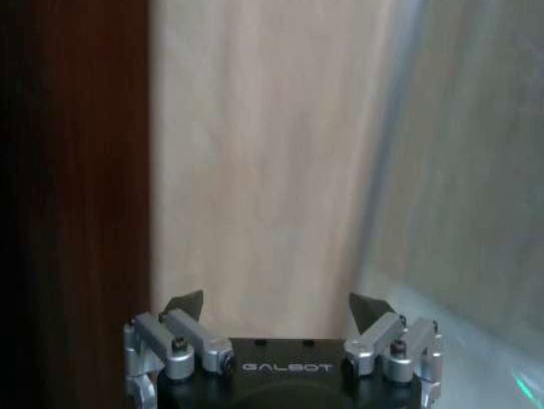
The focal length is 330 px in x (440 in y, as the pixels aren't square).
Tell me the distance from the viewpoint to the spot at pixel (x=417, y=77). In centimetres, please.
57.4cm
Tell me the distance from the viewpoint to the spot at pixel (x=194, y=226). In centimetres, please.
29.6cm
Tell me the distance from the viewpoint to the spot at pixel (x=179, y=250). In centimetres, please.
29.1cm
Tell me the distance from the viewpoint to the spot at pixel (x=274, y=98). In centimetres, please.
32.7cm
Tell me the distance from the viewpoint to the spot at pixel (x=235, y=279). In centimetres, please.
36.7cm
